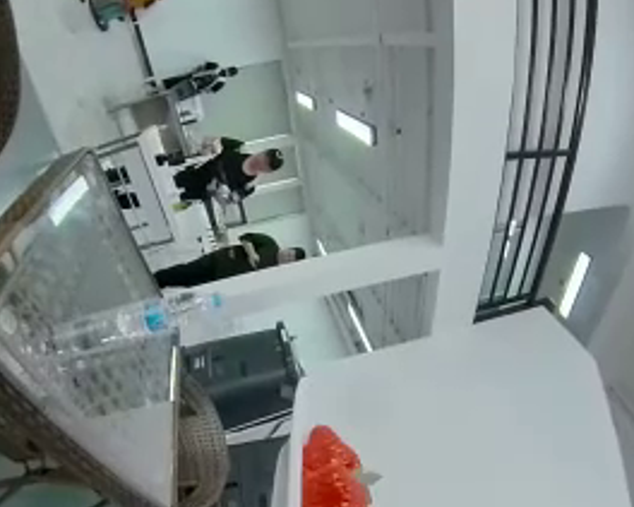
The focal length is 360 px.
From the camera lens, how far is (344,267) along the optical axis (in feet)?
8.48

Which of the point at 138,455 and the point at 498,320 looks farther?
the point at 498,320

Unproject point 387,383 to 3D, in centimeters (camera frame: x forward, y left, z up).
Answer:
(275.8, -58.4, -102.0)

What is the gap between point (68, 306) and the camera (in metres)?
0.52

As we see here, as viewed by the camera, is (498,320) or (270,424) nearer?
(270,424)

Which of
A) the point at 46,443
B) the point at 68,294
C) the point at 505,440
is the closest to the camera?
the point at 46,443

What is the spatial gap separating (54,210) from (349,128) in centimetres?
357.2

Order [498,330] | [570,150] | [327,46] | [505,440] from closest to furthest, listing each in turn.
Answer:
[505,440]
[570,150]
[498,330]
[327,46]

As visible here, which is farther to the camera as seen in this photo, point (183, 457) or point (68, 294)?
point (183, 457)

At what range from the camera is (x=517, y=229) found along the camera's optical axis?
299.8 cm

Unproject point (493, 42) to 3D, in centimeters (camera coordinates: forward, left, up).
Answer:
(200.2, -102.6, 127.5)

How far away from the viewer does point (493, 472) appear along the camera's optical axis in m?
2.04

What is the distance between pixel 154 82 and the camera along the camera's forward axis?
5.42 metres

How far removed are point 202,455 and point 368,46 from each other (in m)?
3.77

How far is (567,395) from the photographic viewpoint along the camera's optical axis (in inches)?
97.75

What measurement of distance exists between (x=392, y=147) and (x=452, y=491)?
10.095 feet

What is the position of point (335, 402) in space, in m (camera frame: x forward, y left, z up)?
(2.638, -0.153, -1.142)

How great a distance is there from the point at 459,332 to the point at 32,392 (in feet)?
10.89

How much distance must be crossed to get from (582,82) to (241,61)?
483.8 cm

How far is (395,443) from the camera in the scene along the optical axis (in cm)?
230.7

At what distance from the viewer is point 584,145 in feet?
9.09

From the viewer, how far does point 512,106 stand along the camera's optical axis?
245.2 centimetres

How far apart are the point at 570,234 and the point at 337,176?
130.63 inches
